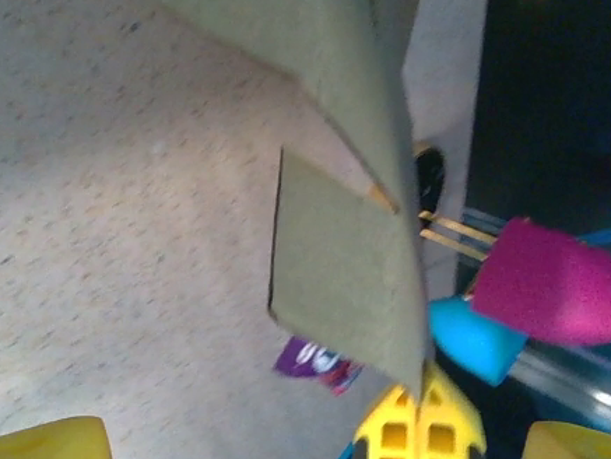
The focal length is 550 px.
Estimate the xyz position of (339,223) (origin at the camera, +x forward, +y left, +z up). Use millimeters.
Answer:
(109, -7, 1)

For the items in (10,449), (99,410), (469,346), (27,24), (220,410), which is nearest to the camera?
(10,449)

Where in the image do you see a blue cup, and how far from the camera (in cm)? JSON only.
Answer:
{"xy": [469, 342], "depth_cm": 57.4}

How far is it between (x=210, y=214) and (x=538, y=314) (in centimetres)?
24.1

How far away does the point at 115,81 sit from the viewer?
0.264 metres

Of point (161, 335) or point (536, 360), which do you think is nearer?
point (161, 335)

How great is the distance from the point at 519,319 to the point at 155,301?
25.9 cm

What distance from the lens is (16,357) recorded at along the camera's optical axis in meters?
0.278

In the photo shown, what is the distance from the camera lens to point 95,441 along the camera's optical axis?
0.088 meters

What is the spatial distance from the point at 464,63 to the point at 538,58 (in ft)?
0.252

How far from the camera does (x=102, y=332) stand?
0.319m

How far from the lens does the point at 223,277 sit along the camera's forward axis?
0.394 m

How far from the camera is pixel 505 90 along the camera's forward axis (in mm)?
630

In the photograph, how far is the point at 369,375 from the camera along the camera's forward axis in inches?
29.74

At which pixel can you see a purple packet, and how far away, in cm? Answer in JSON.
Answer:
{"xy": [315, 360], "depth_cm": 52.9}

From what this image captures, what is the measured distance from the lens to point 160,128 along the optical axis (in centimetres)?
29.6

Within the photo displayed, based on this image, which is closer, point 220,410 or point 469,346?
point 220,410

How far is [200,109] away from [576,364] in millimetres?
793

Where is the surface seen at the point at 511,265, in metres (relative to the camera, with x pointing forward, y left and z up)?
(0.392, -0.149, -0.026)
